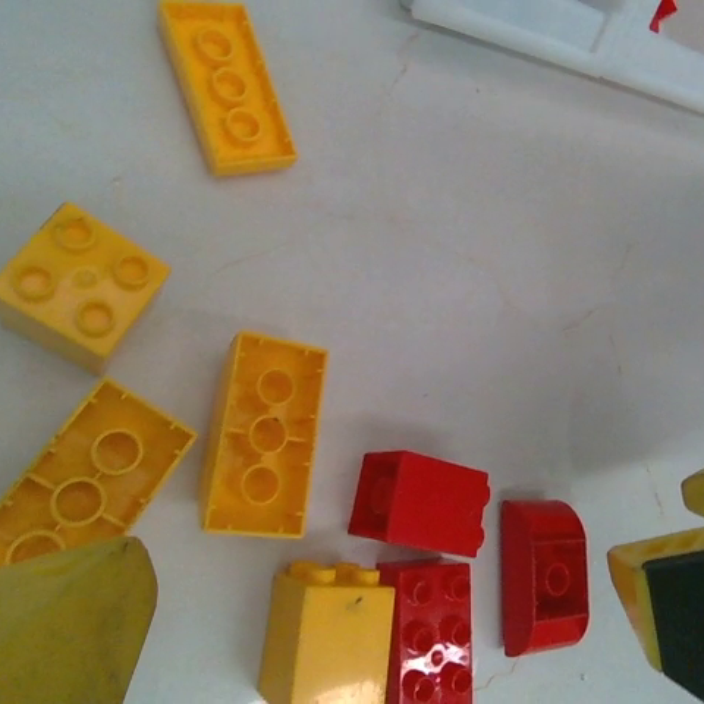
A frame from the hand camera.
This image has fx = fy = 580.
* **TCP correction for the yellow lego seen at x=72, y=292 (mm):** 96 left / 21 up
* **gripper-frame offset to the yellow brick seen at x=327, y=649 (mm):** 33 left / 86 down / 49 forward
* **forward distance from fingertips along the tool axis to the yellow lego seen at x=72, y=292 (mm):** 72
